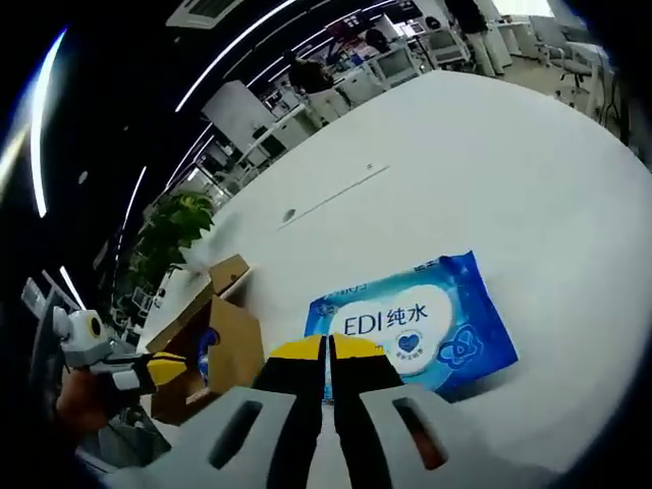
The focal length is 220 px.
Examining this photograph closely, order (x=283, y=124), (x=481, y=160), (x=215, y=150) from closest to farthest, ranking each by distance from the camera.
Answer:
(x=481, y=160)
(x=283, y=124)
(x=215, y=150)

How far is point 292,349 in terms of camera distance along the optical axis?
0.297 ft

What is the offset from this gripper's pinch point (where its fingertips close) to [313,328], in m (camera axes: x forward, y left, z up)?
(0.073, 0.025, -0.032)

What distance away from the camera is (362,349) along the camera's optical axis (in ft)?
0.300

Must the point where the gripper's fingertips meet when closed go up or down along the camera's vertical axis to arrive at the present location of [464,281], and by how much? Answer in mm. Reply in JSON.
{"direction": "up", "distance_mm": 24}

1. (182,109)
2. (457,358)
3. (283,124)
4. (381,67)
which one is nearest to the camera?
(457,358)

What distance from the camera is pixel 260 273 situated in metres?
0.418

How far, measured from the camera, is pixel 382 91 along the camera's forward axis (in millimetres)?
2217

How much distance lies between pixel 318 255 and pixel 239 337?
0.571ft

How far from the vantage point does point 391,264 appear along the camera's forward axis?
244mm

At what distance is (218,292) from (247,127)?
5.661m

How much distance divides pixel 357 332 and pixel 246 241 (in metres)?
0.482

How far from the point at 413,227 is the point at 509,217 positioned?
12.6 cm

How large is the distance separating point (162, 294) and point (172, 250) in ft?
2.652

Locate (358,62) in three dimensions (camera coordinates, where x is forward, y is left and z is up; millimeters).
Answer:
(3757, -735, 4230)

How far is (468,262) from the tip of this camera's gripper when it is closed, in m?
0.108

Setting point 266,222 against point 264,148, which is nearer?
point 266,222

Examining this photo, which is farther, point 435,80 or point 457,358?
point 435,80

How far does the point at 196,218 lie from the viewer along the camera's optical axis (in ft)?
1.992

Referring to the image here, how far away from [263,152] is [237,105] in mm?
1860

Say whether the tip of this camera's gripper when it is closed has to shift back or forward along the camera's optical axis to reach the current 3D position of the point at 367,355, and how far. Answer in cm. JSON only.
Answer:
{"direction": "back", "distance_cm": 4.2}

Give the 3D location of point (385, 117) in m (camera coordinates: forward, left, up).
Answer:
(0.538, -0.171, 0.360)

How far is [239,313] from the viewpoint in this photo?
29.5 centimetres

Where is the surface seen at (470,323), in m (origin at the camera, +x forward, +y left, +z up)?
(0.117, -0.100, -0.058)

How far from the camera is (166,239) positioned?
54.8 cm

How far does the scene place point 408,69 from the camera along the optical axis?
157.5 centimetres
